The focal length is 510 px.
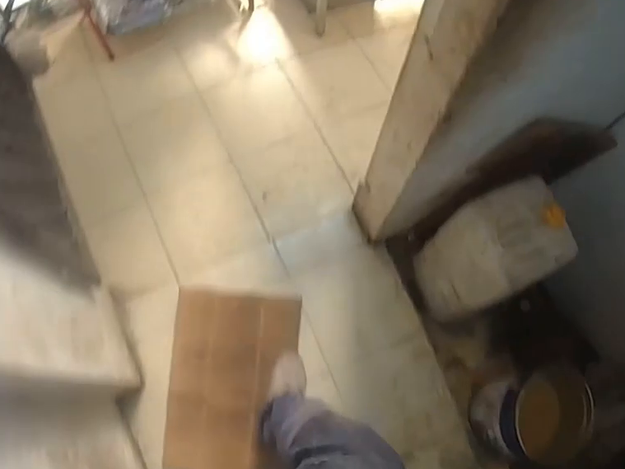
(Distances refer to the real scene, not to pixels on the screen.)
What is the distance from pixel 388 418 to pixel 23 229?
3.869 feet

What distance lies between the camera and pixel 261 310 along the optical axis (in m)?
1.560

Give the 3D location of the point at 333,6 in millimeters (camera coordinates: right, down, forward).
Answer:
(111, -938, 1929)

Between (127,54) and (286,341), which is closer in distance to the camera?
(286,341)

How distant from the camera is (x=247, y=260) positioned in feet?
5.323

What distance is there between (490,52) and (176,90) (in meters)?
1.437

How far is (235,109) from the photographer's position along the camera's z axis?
1864 mm

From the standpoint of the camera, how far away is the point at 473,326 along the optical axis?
157.4 cm

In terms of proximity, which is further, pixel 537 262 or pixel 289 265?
pixel 289 265

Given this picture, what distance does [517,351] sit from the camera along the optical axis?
1.909 metres

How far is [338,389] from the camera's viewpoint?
1.501 meters

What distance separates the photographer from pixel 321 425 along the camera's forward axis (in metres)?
0.819

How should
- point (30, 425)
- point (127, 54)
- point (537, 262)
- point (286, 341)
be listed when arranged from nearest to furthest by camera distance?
point (30, 425) → point (537, 262) → point (286, 341) → point (127, 54)

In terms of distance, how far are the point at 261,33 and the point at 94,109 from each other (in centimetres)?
73.4

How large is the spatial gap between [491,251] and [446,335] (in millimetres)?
520

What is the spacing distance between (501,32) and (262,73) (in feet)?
4.443

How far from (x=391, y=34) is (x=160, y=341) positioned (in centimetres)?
154.3

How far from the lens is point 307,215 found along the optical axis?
1694 millimetres

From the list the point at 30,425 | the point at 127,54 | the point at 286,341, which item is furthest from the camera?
the point at 127,54

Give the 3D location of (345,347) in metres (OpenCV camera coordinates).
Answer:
(0.105, 0.348, 1.547)

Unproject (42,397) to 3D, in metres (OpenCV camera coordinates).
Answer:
(-0.510, 0.300, 0.825)

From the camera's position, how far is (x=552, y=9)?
2.222 feet

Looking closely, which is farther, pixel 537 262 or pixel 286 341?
pixel 286 341
